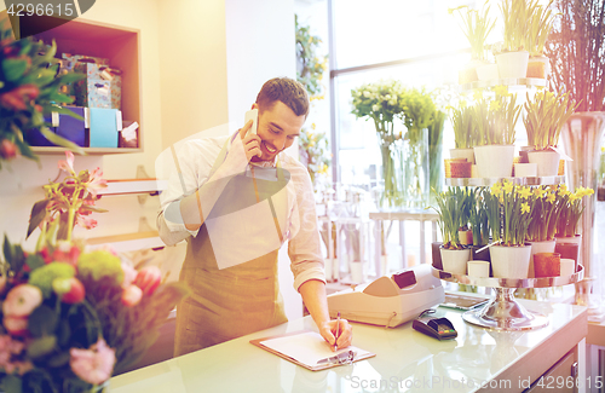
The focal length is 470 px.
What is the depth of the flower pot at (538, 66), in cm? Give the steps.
Edges: (537, 55), (537, 78)
Actual span ≈ 7.8 cm
Span in pixels = 78 - 55 = 23 px
Depth = focal length * actual span / span in pixels = 470 * 7.8 / 23 = 159.4 cm
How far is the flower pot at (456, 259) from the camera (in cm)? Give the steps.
Edges: (440, 255), (469, 255)
Actual span ≈ 9.5 cm
Span in pixels = 469 - 440 = 29 px
Depth = focal length * actual span / span in pixels = 470 * 9.5 / 29 = 154.0 cm
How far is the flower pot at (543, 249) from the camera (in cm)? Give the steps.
Edges: (534, 241), (534, 277)
Actual span ≈ 11.7 cm
Span in pixels = 277 - 241 = 36 px
Depth = focal length * actual span / span in pixels = 470 * 11.7 / 36 = 152.8 cm
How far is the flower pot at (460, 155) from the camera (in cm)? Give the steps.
Edges: (449, 155), (474, 155)
Actual span ≈ 8.6 cm
Span in pixels = 474 - 449 = 25 px
Depth = focal length * actual span / span in pixels = 470 * 8.6 / 25 = 161.7 cm
